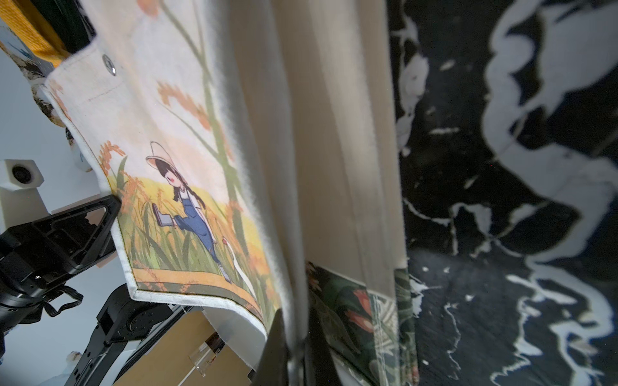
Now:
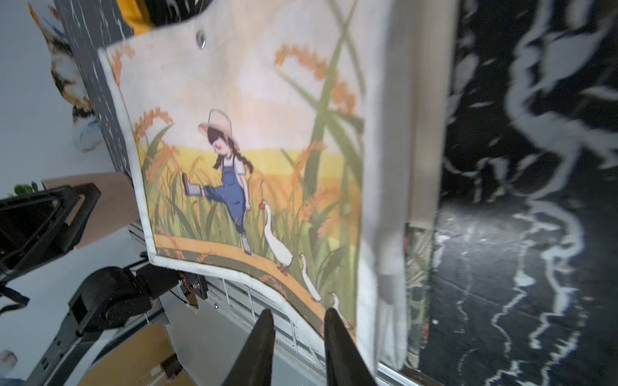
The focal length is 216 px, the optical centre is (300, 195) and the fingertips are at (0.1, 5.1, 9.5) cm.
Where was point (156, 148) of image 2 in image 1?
[123, 180]
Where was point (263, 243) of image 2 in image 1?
[237, 276]
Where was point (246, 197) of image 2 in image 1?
[210, 231]
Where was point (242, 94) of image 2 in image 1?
[161, 130]
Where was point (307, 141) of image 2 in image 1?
[226, 195]
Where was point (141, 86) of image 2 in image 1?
[85, 120]
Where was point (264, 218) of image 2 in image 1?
[230, 254]
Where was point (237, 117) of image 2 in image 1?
[171, 153]
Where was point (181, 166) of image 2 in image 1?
[149, 196]
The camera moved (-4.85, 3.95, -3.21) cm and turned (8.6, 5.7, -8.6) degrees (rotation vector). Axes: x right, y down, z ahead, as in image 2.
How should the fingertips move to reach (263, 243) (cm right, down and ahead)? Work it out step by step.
Match in image 1: (237, 276)
Lens distortion: small
Without the rotation = (237, 276) rotated by (-8.6, -5.7, 8.6) degrees = (192, 306)
Parallax in x = 192 - 263 = -71 px
Pixels from centre = 192 - 300 = -108 px
Depth = (focal length * move right - pixels from centre * move ahead) / parallax = (216 * (-4.85) - (-108) * (-3.21)) / (-71) = (-1047.6 - 346.68) / (-71) = -1394.28 / (-71) = 19.6 cm
Right of the camera: about -3.3 cm
Down from the camera: about 4.1 cm
Offset = (right, down, depth) - fingertips = (-3.3, 4.1, 19.6) - (0.1, 5.1, 9.5) = (-3.4, -1.0, 10.1) cm
Is that point where the fingertips would close? no
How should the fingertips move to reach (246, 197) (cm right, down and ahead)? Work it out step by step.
Match in image 1: (210, 231)
Lens distortion: small
Without the rotation = (210, 231) rotated by (-8.6, -5.7, 8.6) degrees = (173, 251)
Parallax in x = 173 - 246 = -73 px
Pixels from centre = 173 - 300 = -127 px
Depth = (focal length * move right - pixels from centre * move ahead) / parallax = (216 * (-4.85) - (-127) * (-3.21)) / (-73) = (-1047.6 - 407.67) / (-73) = -1455.27 / (-73) = 19.9 cm
Right of the camera = (x - centre x) * depth / focal length = (246 - 300) * 19.9 / 216 = -5.0 cm
Down from the camera = (y - centre y) * depth / focal length = (197 - 195) * 19.9 / 216 = 0.2 cm
Offset = (right, down, depth) - fingertips = (-5.0, 0.2, 19.9) - (0.1, 5.1, 9.5) = (-5.1, -4.9, 10.4) cm
Is that point where the fingertips would close? no
